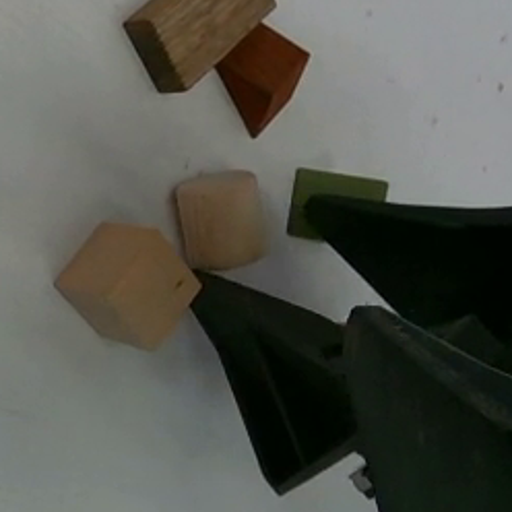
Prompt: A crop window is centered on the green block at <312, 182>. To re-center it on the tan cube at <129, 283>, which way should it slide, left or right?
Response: Left.

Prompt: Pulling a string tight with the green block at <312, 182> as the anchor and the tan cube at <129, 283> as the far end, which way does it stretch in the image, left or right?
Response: Left.

